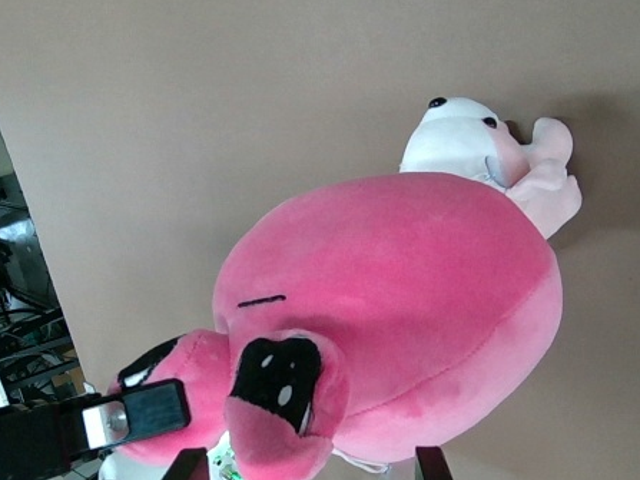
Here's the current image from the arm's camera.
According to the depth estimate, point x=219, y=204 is 34.7 in from the camera.
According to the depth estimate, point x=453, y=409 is 9.0 in from the camera.
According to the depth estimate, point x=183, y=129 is 34.7 in from the camera.
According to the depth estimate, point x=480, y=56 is 20.7 in from the camera.
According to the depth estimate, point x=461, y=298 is 8.8 in from the camera.
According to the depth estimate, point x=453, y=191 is 9.7 in from the camera.
